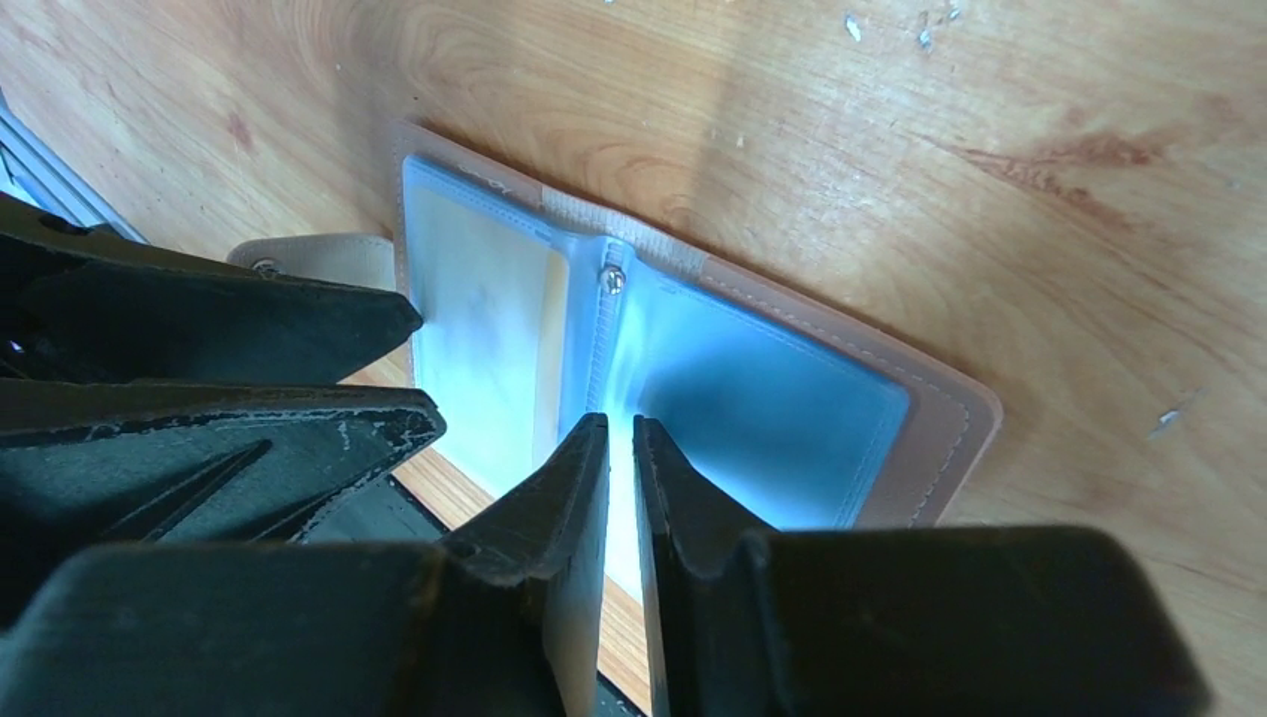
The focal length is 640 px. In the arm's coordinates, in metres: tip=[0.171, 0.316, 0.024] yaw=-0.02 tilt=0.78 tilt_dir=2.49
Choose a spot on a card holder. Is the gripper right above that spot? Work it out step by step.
Card holder: pixel (587, 317)
Spot straight below the gripper: (627, 415)
Gap right in the image ≈ -0.010 m
Gap up in the image ≈ 0.024 m
Image right, in the arm's axes = (cos(yaw), sin(yaw)) = (cos(-0.02), sin(-0.02)) = (1.000, -0.020)
Image up, in the arm's axes = (-sin(yaw), cos(yaw)) = (0.020, 1.000)
Move = gap right × image right + gap up × image up = -0.010 × (1.000, -0.020) + 0.024 × (0.020, 1.000) = (-0.010, 0.024) m
New position = tip + move = (0.171, 0.316) + (-0.010, 0.024) = (0.161, 0.340) m
Distance to move = √((-0.010)² + 0.024²) = 0.026 m
Lined up (within 0.02 m)? 0.026 ≥ 0.02, so no
